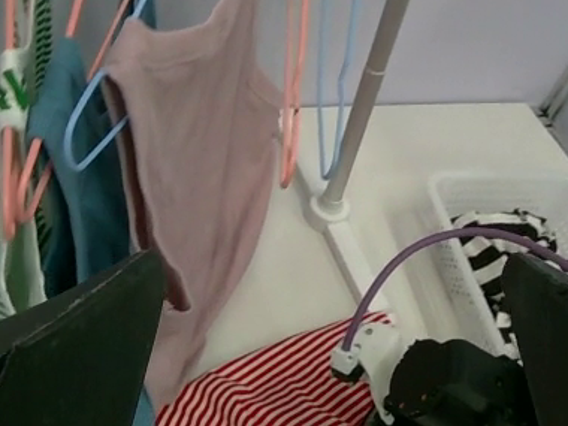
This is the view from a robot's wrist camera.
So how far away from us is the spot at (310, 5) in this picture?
80.0 cm

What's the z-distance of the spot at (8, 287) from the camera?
41.1 cm

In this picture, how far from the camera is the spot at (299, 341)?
65.5 cm

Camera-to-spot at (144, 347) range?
13.9 cm

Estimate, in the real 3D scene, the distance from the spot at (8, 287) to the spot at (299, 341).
33.0 cm

